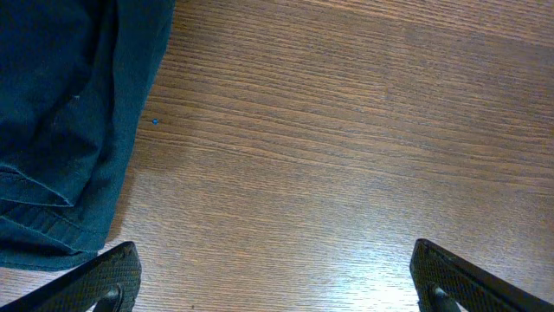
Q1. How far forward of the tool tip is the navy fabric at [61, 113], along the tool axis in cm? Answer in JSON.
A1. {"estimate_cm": 5.9}

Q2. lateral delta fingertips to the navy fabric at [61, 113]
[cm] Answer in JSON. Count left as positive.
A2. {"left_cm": 10.4}

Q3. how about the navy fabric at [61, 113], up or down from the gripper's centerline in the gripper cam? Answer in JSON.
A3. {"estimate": "up"}

